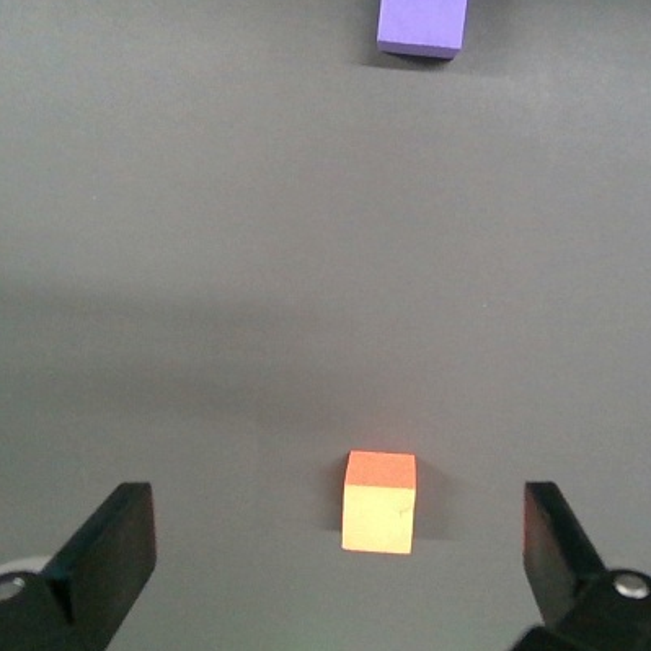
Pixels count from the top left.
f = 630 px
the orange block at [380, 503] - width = 6.2 centimetres
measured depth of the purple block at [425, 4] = 45.2 centimetres
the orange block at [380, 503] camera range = 53.2 centimetres
